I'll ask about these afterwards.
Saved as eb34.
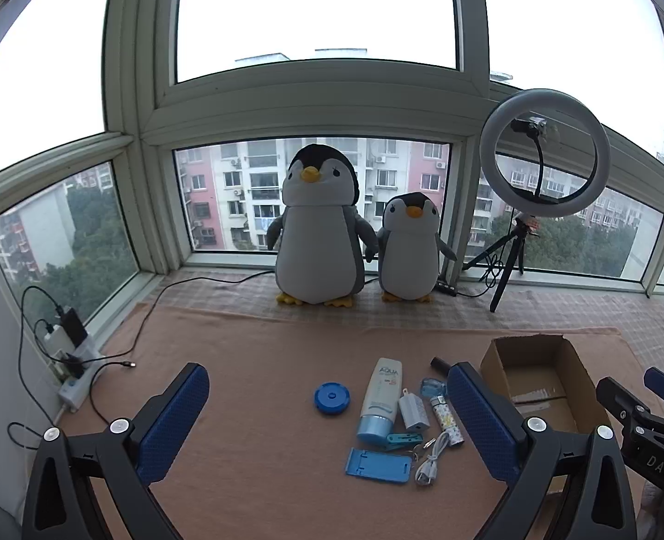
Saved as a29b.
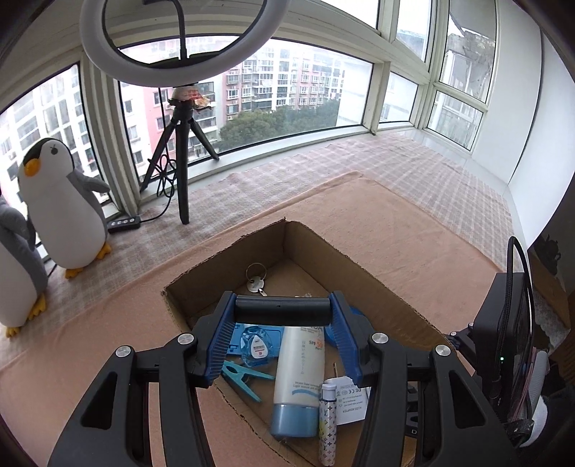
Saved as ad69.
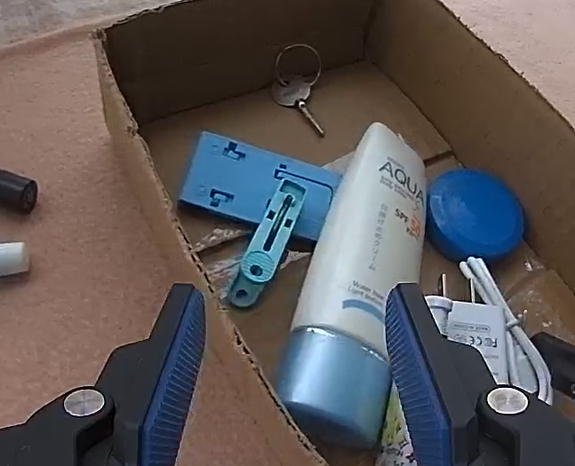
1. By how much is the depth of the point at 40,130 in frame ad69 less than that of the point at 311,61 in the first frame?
15.6 centimetres
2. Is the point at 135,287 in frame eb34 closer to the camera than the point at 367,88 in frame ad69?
no
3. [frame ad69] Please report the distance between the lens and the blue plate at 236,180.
23.2 centimetres
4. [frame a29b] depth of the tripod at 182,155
29.4 centimetres
